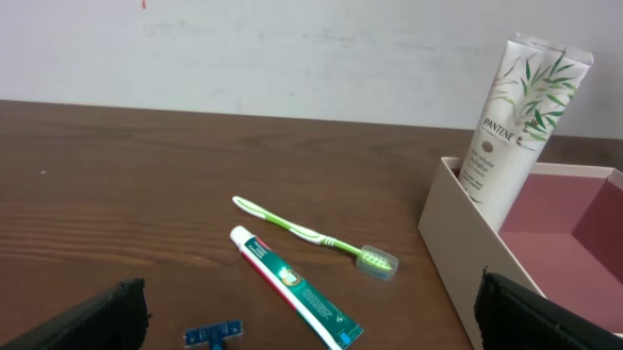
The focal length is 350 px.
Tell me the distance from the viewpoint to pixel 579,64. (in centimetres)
roughly 22.9 cm

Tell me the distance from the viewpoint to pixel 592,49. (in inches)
roughly 22.9 in

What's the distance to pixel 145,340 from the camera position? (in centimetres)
roughly 25.0 cm

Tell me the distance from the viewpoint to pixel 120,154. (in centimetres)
roughly 45.7 cm

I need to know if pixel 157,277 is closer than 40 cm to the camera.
yes

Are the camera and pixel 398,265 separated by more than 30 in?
no

